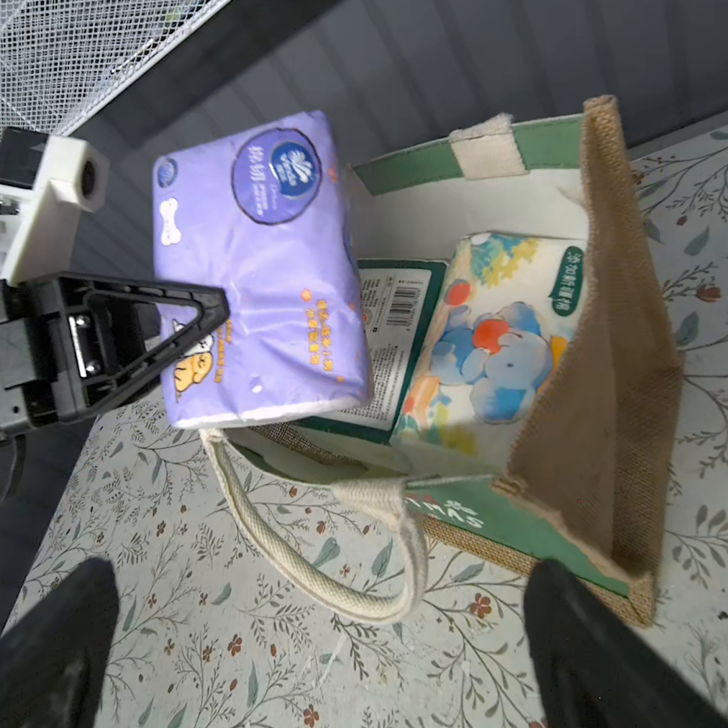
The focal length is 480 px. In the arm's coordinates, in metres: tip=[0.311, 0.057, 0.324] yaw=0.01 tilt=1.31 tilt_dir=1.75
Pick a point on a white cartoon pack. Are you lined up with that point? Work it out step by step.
White cartoon pack: pixel (493, 334)
Spot straight below the gripper: below the image
Gap right in the image ≈ 0.026 m
Gap up in the image ≈ 0.154 m
Image right, in the arm's axes = (cos(yaw), sin(yaw)) = (cos(0.01), sin(0.01)) = (1.000, 0.010)
Image up, in the arm's axes = (-sin(yaw), cos(yaw)) = (-0.010, 1.000)
Move = gap right × image right + gap up × image up = 0.026 × (1.000, 0.010) + 0.154 × (-0.010, 1.000) = (0.024, 0.154) m
New position = tip + move = (0.311, 0.057) + (0.024, 0.154) = (0.335, 0.211) m
Length of the move = √(0.024² + 0.154²) = 0.156 m
Lined up (within 0.02 m)? 0.156 ≥ 0.02, so no
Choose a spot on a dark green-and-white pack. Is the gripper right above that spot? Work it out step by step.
Dark green-and-white pack: pixel (391, 327)
Spot straight below the gripper: below the image
Gap right in the image ≈ -0.043 m
Gap up in the image ≈ 0.209 m
Image right, in the arm's axes = (cos(yaw), sin(yaw)) = (cos(0.01), sin(0.01)) = (1.000, 0.010)
Image up, in the arm's axes = (-sin(yaw), cos(yaw)) = (-0.010, 1.000)
Move = gap right × image right + gap up × image up = -0.043 × (1.000, 0.010) + 0.209 × (-0.010, 1.000) = (-0.045, 0.209) m
New position = tip + move = (0.311, 0.057) + (-0.045, 0.209) = (0.266, 0.266) m
Length of the move = √((-0.045)² + 0.209²) = 0.214 m
Lined up (within 0.02 m)? 0.214 ≥ 0.02, so no
